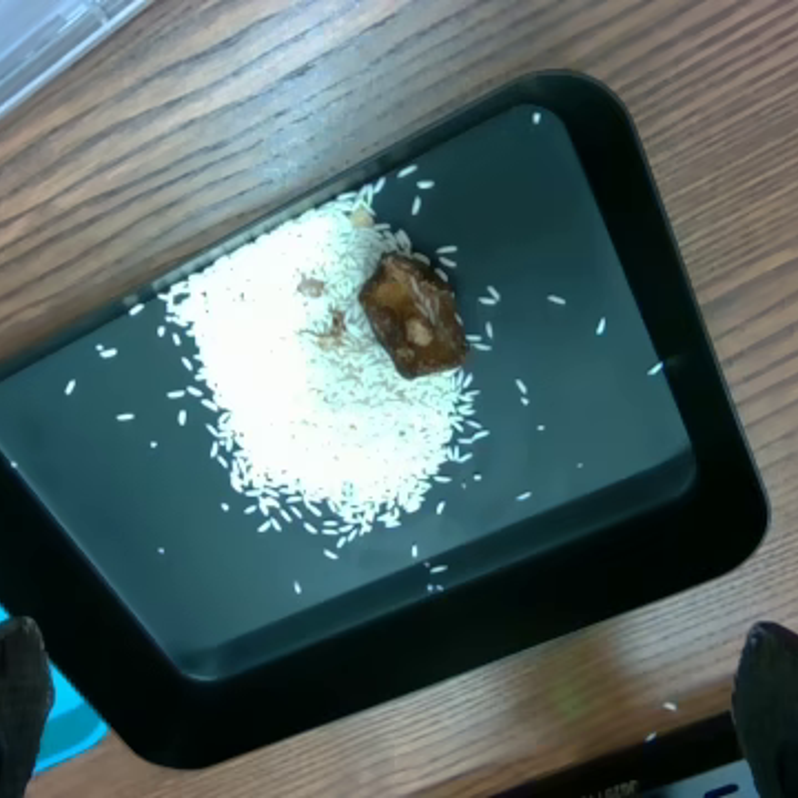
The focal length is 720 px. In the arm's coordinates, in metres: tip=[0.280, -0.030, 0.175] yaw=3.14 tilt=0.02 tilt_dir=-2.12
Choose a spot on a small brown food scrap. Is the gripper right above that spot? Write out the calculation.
Small brown food scrap: at (406, 298)
Where the gripper would land: (387, 309)
Error right in the picture ≈ 0.006 m
Error up in the picture ≈ 0.004 m
Picture right, in the arm's axes = (cos(yaw), sin(yaw)) = (cos(3.14), sin(3.14)) = (-1.000, 0.002)
Picture up, in the arm's axes = (-sin(yaw), cos(yaw)) = (-0.002, -1.000)
Move = error right × picture right + error up × picture up = 0.006 × (-1.000, 0.002) + 0.004 × (-0.002, -1.000) = (-0.006, -0.004) m
Target = tip + move = (0.280, -0.030) + (-0.006, -0.004) = (0.274, -0.034) m
Distance to move = √((-0.006)² + (-0.004)²) = 0.007 m
Lined up (within 0.02 m)? 0.007 < 0.02, so yes
